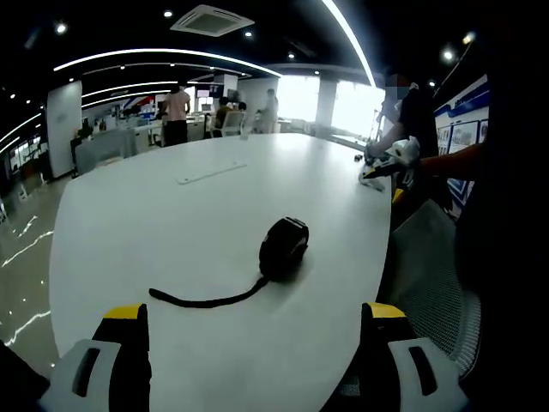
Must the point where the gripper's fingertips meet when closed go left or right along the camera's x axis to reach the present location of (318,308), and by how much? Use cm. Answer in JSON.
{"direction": "right", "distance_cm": 7.4}

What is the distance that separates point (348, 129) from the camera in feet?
14.21

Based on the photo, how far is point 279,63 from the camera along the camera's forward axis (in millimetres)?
4278

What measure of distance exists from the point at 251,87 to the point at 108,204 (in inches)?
278.36

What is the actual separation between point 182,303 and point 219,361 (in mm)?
95

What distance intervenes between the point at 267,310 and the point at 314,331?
2.82 inches

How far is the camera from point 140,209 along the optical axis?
1.281ft

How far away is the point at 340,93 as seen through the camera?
4043 millimetres

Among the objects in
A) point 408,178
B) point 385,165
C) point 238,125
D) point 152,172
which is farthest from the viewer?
point 238,125

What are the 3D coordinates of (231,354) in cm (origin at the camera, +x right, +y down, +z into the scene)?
(-4.0, 16.0, 16.9)

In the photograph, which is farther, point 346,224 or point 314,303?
point 346,224

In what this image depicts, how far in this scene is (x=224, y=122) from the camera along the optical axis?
2878mm

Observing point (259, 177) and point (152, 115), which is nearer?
point (259, 177)

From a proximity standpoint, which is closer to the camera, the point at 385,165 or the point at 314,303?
the point at 314,303

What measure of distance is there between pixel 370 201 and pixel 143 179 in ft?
2.66

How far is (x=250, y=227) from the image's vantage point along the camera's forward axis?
14.93 inches

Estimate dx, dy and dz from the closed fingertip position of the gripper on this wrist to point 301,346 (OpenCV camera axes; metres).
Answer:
(0.042, 0.102, 0.069)

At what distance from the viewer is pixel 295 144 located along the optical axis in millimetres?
1273

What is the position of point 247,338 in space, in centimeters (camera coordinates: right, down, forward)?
(-2.1, 14.9, 18.9)

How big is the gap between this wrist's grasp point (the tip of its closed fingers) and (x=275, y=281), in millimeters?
160

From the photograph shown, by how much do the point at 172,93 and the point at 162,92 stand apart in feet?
12.03

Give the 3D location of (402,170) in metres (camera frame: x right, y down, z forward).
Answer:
(0.400, -0.137, 0.408)

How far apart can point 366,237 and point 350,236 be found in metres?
0.05

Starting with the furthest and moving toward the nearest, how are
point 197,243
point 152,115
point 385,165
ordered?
point 152,115 → point 385,165 → point 197,243

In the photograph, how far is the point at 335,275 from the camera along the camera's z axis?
0.29m

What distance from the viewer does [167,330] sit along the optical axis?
0.18 meters

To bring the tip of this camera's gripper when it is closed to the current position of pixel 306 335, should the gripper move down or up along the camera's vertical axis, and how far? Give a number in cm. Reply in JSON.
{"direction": "down", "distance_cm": 9.4}
